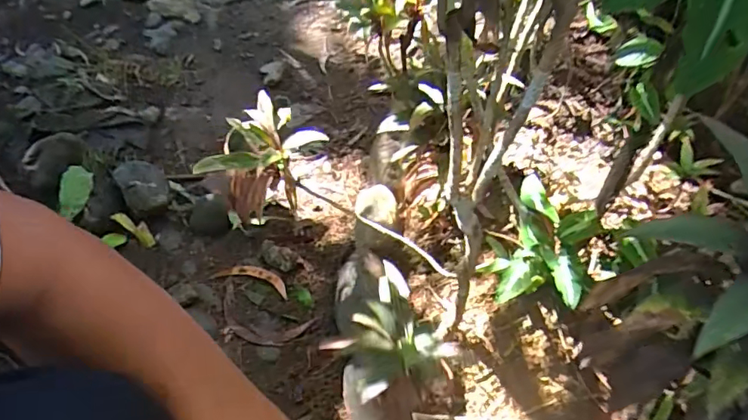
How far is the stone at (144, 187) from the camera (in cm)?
75.8
